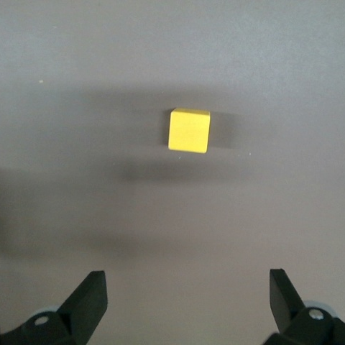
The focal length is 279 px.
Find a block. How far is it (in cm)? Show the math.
Pixel: (189, 131)
Endpoints: (186, 151), (191, 110)
Size in the image = √((191 − 186)² + (151 − 110)²) = 41 px
Physical size ≈ 5.5 cm
Distance from the camera = focal length × physical size / size in the image = 279 × 5.5 / 41 = 37.4 cm
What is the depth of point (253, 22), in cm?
36.1
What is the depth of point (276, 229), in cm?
45.7
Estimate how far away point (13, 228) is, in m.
0.465
